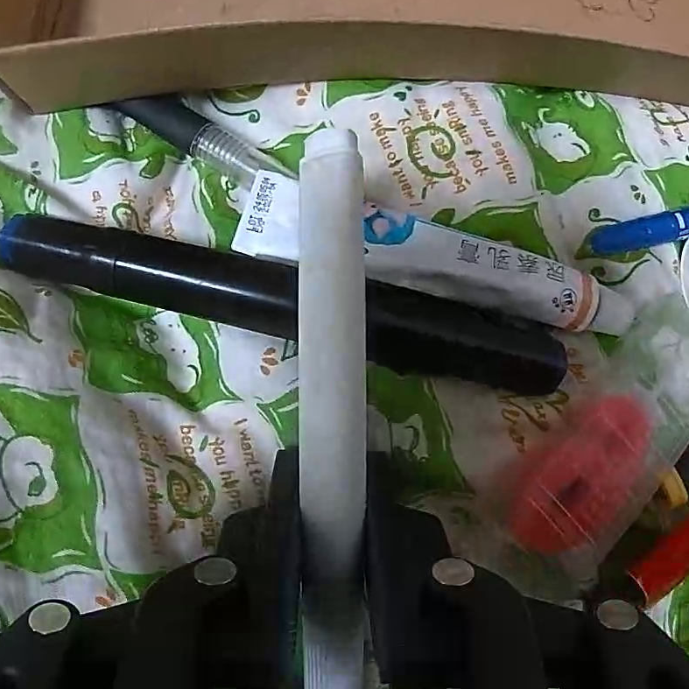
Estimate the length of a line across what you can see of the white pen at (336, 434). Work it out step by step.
Real size ≈ 1.2 cm
Edges: (298, 434), (367, 434)
Size in the image = 367 − 298 = 69 px
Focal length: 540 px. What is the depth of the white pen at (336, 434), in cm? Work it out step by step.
Distance from the camera = focal length × real size / size in the image = 540 × 1.2 / 69 = 9.4 cm
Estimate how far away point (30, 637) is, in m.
0.05
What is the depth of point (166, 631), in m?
0.06
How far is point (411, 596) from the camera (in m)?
0.07
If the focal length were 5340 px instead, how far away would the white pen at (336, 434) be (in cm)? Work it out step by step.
Distance from the camera = focal length × real size / size in the image = 5340 × 1.2 / 69 = 92.9 cm
